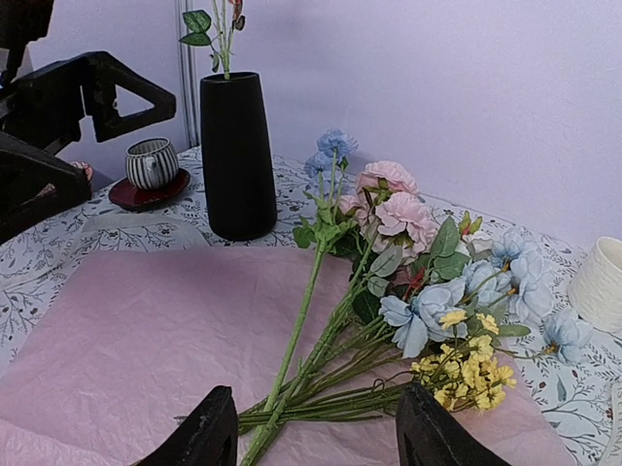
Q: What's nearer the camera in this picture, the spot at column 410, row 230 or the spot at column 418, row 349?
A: The spot at column 418, row 349 is nearer.
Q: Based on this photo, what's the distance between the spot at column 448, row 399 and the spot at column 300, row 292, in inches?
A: Roughly 7.8 inches in a straight line.
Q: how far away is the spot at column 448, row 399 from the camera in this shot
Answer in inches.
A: It's 8.1 inches away.
